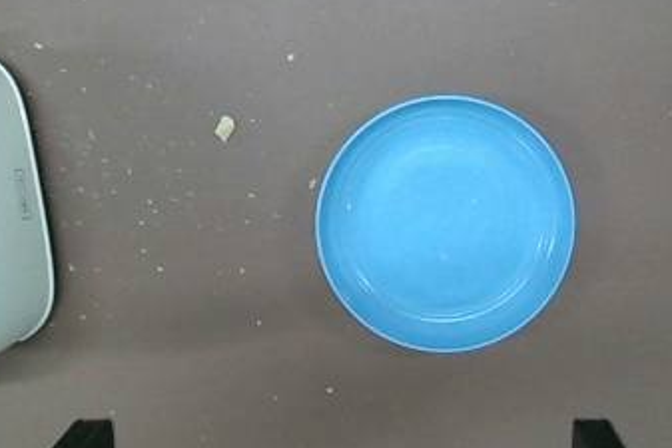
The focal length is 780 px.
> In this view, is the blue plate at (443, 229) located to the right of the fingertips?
yes
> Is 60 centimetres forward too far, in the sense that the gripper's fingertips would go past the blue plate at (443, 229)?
yes
